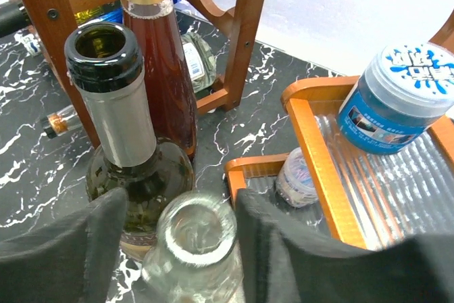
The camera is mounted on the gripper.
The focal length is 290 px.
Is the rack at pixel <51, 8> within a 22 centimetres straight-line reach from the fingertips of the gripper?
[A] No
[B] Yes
B
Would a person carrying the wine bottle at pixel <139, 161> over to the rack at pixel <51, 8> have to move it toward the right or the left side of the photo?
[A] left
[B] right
A
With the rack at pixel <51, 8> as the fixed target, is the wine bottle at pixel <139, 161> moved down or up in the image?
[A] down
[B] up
B
